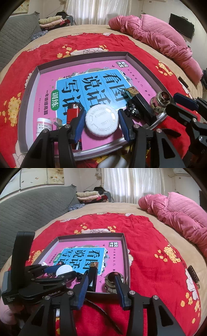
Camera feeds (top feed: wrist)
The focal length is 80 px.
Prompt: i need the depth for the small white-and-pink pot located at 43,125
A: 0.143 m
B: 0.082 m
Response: B

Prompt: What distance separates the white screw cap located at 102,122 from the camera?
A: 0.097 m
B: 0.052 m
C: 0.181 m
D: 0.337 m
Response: A

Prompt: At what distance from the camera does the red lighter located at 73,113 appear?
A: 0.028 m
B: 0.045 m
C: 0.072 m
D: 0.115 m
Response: D

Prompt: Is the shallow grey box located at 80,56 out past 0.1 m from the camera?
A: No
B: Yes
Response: B

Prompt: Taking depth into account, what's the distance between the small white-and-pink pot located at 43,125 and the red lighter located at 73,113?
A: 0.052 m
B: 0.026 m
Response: A

